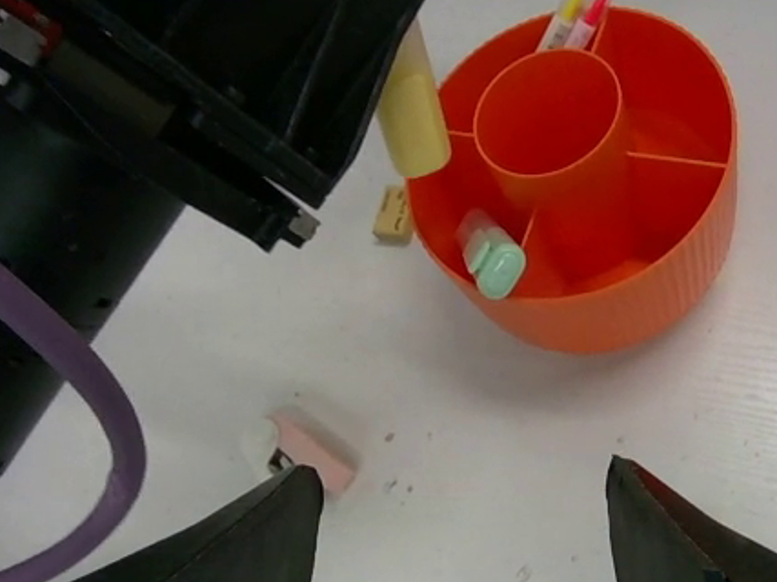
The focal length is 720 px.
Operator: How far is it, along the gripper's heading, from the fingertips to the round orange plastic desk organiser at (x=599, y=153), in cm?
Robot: about 16.9 centimeters
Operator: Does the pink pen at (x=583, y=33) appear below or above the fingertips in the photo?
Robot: above
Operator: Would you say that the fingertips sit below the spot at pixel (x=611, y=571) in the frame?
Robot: no
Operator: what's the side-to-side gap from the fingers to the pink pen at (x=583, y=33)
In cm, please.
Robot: right by 5.0 centimeters
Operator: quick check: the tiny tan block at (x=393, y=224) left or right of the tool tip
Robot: left
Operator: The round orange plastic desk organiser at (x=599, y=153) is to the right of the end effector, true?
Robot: yes
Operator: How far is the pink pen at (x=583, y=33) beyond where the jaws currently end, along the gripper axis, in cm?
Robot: about 24.9 centimeters
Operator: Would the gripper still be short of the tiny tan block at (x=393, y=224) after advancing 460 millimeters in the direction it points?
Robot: no
